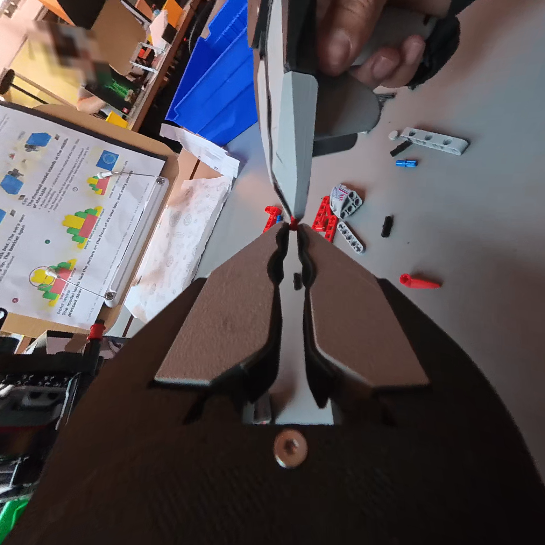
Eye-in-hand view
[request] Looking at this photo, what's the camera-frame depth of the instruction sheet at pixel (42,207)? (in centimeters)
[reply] 43 centimeters
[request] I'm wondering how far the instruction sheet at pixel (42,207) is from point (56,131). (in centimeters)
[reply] 13 centimeters
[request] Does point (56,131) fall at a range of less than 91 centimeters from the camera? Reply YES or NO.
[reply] YES
